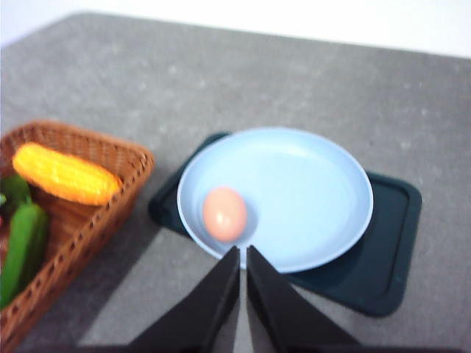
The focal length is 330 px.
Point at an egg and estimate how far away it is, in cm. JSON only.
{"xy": [224, 209], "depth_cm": 31.1}
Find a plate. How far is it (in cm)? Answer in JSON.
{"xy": [306, 193], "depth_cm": 36.7}
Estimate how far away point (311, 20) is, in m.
0.657
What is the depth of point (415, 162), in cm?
40.5
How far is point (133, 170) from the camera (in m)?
0.358
